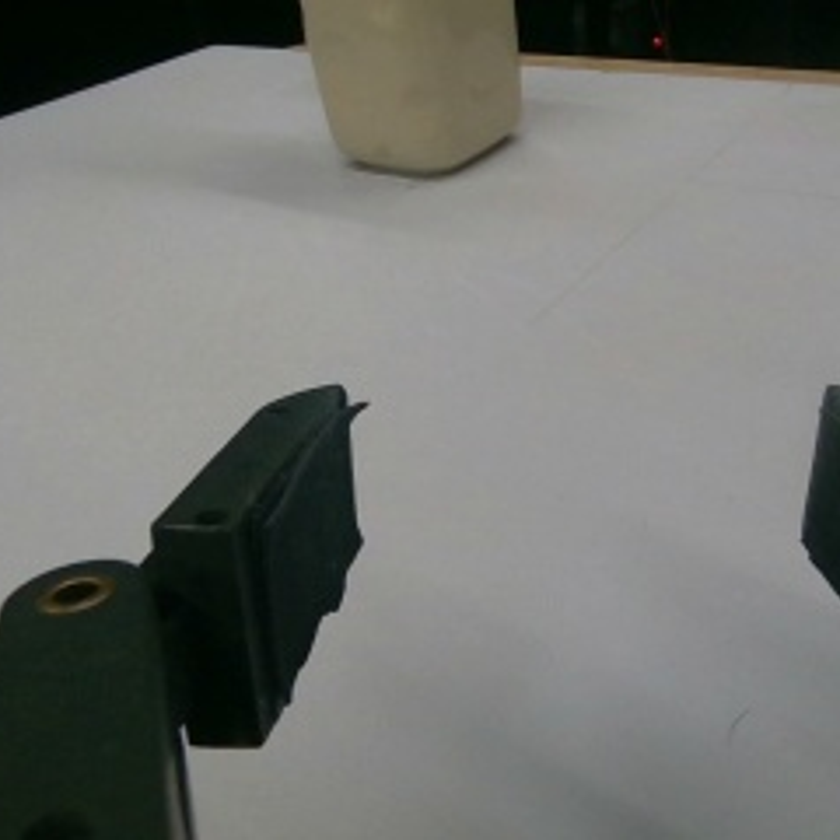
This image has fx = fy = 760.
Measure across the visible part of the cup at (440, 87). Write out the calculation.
Physical size ≈ 9.6 cm
Opposite edges: (320, 87), (519, 87)
Size in pixels = 519 − 320 = 199 px
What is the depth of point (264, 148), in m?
0.423
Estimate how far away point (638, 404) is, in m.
0.212
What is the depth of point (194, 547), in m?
0.071
